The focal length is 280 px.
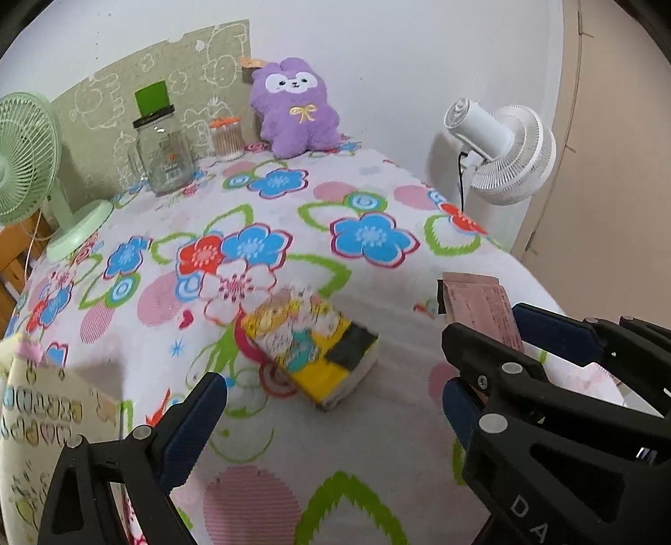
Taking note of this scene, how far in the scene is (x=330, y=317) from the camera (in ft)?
0.54

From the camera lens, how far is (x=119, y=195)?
1.416 feet

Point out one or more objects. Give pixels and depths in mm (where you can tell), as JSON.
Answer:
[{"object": "small cotton-swab jar", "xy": [228, 138], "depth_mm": 426}, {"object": "yellow cartoon tissue pack", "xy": [315, 353], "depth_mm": 146}, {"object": "green desk fan", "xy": [13, 165]}, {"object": "purple plush", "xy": [297, 107], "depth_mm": 396}]

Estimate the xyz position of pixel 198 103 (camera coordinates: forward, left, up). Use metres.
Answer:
(0.420, 0.266, 0.342)

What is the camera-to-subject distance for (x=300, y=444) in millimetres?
131

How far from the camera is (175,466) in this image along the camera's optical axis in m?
0.06

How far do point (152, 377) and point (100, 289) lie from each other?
0.17 metres

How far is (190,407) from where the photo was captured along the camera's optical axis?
79 millimetres

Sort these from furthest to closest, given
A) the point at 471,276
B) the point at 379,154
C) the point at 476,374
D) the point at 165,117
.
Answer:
the point at 379,154, the point at 165,117, the point at 471,276, the point at 476,374

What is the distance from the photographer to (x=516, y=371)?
0.215ft

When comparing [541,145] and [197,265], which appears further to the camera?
[541,145]

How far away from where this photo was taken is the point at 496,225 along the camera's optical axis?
106.2 centimetres

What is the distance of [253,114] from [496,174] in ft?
1.82

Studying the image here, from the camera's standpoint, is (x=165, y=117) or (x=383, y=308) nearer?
(x=383, y=308)

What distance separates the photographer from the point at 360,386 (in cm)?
15.6

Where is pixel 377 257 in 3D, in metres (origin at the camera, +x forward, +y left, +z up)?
(0.237, -0.036, 0.013)

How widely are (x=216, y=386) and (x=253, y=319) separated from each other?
71 millimetres

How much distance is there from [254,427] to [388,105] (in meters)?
0.69
